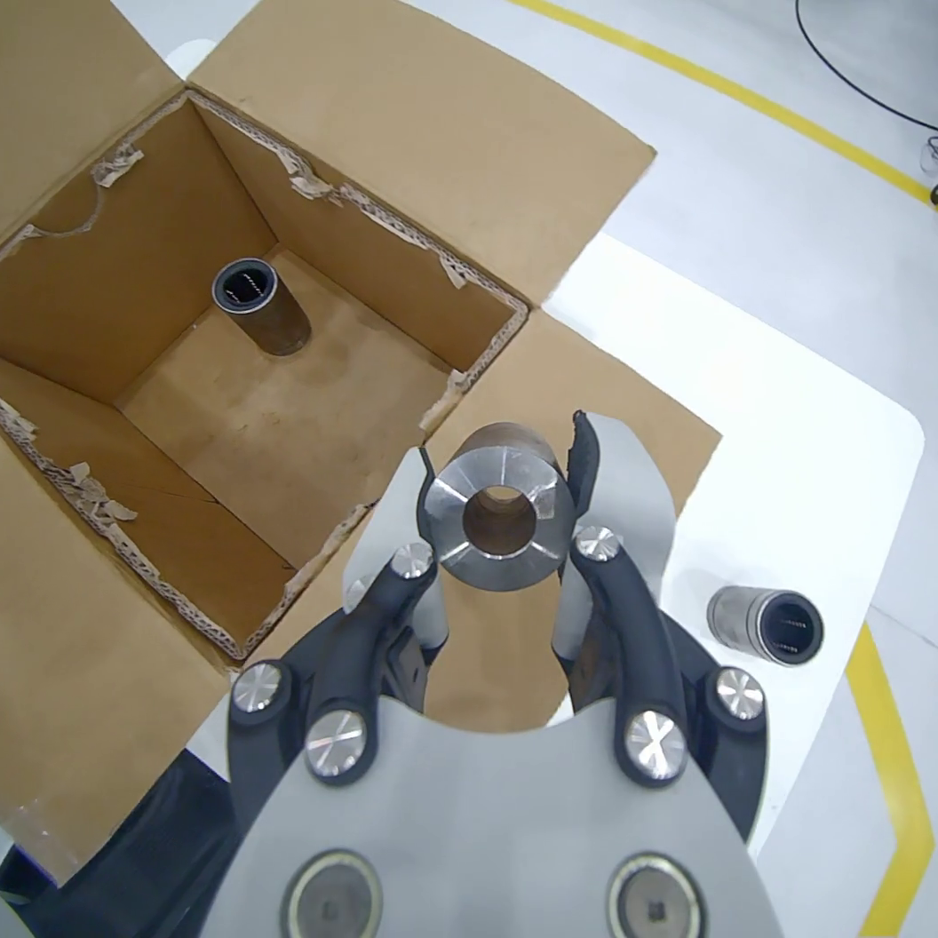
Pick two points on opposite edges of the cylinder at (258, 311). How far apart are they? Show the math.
Physical size ≈ 4.8 cm
Endpoints: (242, 328), (285, 285)
Size in pixels = √((285 − 242)² + (328 − 285)²) = 61 px
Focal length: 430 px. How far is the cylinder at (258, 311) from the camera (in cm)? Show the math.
Distance = focal length × physical size ÷ size in pixels = 430 × 4.8 ÷ 61 = 33.8 cm
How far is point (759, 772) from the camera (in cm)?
6.1
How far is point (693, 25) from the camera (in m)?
1.55
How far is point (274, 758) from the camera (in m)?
0.06
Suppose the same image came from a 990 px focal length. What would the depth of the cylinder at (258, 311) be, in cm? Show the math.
Distance = focal length × physical size ÷ size in pixels = 990 × 4.8 ÷ 61 = 77.9 cm
